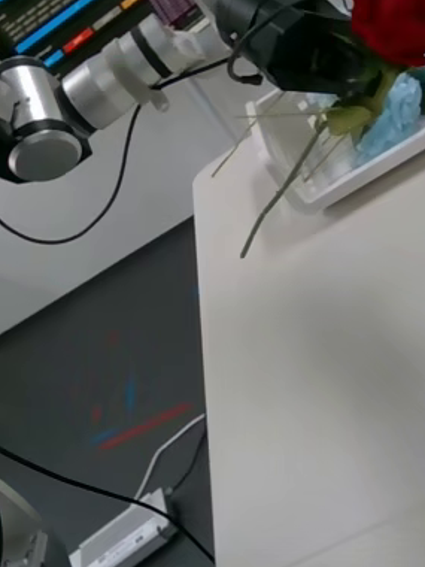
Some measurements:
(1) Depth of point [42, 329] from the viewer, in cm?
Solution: 305.1
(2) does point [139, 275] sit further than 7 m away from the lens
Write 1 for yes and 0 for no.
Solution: 0
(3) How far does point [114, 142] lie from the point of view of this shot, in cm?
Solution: 258.5
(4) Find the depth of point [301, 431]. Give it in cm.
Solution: 58.3
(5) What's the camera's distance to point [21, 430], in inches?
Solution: 97.4
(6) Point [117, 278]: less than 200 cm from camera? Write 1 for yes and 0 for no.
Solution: 0
